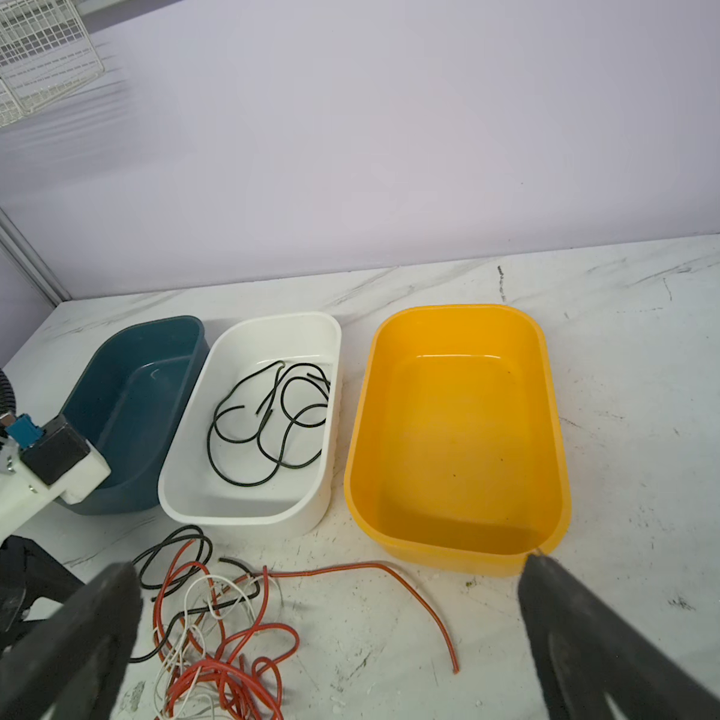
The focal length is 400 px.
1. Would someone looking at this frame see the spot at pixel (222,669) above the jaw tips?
No
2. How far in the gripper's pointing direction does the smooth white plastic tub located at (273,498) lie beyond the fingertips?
23.7 cm
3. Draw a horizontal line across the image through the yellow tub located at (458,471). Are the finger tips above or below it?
Below
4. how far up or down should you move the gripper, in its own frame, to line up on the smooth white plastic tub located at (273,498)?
Down 22.1 cm
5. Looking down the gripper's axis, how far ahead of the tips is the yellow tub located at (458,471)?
22.4 cm
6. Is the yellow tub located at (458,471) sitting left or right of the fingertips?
Right
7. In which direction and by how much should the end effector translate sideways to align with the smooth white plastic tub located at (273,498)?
Left 4.8 cm
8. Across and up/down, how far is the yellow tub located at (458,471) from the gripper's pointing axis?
Right 12.7 cm, then down 17.7 cm
